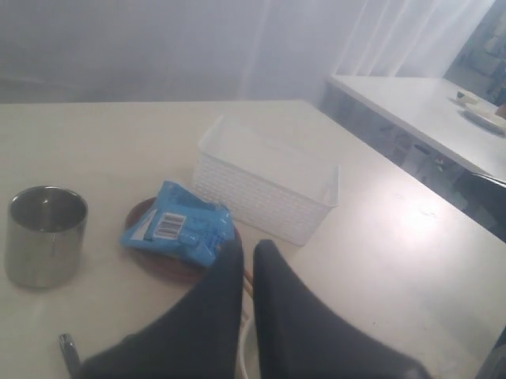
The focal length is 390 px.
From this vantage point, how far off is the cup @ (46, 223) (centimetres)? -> approx. 38.9 cm
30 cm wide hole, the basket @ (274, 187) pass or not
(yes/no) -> yes
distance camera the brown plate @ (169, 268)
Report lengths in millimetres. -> approx. 448 mm
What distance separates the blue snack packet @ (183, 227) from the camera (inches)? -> approx. 17.8 in
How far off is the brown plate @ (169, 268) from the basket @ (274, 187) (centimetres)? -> approx. 17.8 cm
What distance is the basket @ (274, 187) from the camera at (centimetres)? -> approx. 53.6 cm
